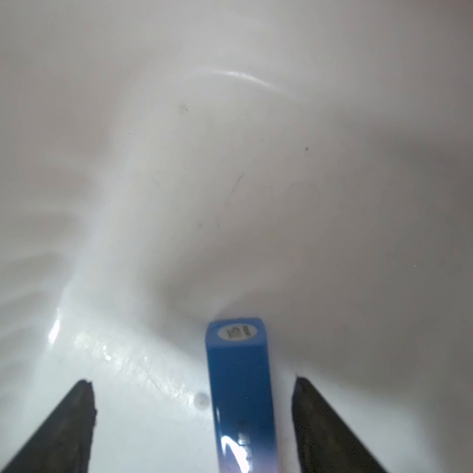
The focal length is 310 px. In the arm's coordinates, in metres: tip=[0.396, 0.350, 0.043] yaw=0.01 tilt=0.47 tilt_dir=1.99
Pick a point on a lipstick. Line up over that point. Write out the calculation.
Lipstick: at (245, 408)
Where the gripper would land: (209, 361)
Gap right in the picture ≈ 0.015 m
Gap up in the picture ≈ -0.001 m
Picture right, in the arm's axes = (cos(yaw), sin(yaw)) = (cos(0.01), sin(0.01)) = (1.000, 0.010)
Picture up, in the arm's axes = (-sin(yaw), cos(yaw)) = (-0.010, 1.000)
Move = gap right × picture right + gap up × picture up = 0.015 × (1.000, 0.010) + (-0.001) × (-0.010, 1.000) = (0.015, -0.001) m
Goal = tip + move = (0.396, 0.350) + (0.015, -0.001) = (0.411, 0.349) m
Length of the move = √(0.015² + (-0.001)²) = 0.015 m
Lined up before moving (within 0.02 m)? 0.015 < 0.02, so yes
